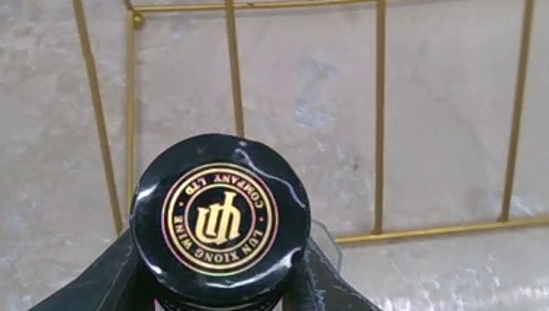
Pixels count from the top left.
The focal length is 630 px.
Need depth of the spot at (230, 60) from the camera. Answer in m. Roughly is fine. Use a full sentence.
By my estimate, the spot at (230, 60) is 0.47 m from the camera.
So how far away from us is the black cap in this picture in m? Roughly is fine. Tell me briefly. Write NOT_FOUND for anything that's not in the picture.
The black cap is at a depth of 0.09 m.
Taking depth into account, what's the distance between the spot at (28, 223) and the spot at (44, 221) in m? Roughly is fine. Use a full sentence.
Taking depth into account, the spot at (28, 223) and the spot at (44, 221) are 0.01 m apart.
